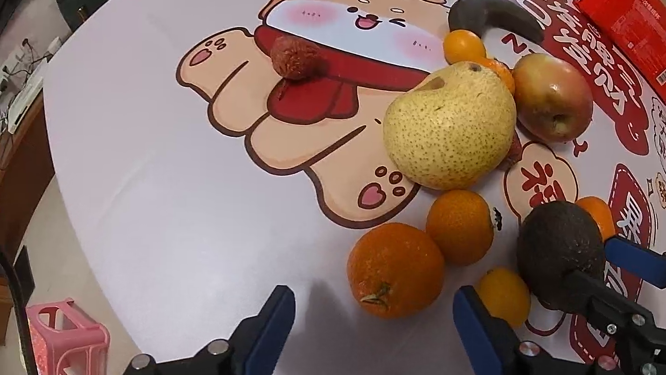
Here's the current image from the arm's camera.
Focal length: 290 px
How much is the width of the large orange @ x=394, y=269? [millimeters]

44 millimeters.

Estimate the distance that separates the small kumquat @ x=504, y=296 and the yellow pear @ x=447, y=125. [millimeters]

91 millimeters.

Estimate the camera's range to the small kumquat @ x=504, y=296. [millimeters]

135 millimeters.

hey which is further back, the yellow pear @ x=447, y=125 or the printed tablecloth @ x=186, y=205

The printed tablecloth.

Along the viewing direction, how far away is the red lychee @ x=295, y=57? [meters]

0.15 meters.

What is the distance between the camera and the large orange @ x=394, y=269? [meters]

0.12 meters.

